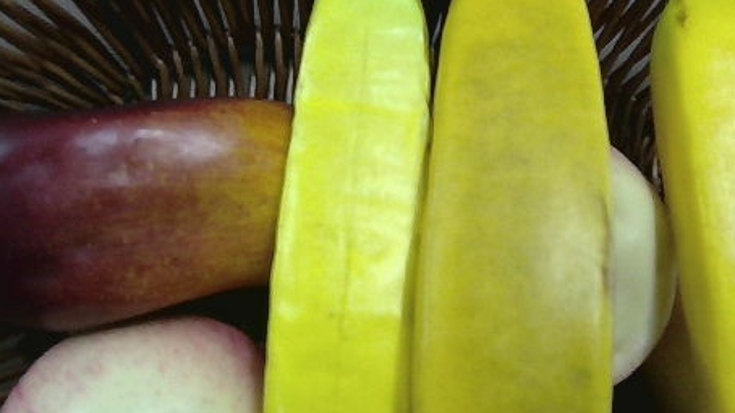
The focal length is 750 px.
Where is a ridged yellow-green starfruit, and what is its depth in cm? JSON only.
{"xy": [345, 263], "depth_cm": 15.4}
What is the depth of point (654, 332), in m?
0.190
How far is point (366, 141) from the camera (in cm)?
16.4
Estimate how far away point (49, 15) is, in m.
0.206
